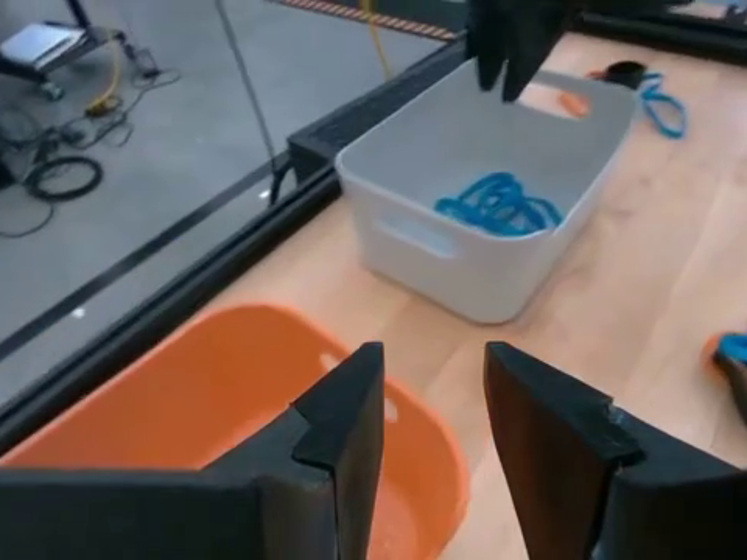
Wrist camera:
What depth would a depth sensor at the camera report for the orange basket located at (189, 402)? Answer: about 0.244 meters
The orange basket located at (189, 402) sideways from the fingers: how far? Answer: left by 0.107 meters
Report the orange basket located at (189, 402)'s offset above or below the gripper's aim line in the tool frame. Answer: down by 0.081 meters
